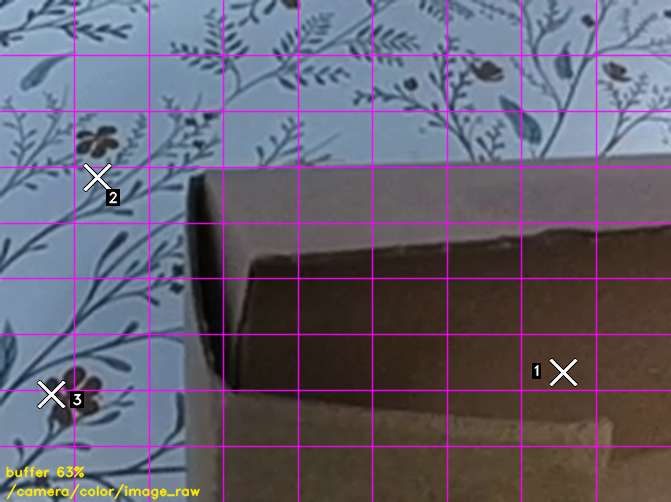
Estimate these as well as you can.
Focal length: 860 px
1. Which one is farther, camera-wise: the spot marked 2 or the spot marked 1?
the spot marked 2
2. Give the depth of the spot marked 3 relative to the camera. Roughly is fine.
8 in
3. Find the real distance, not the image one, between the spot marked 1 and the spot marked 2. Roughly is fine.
6 in
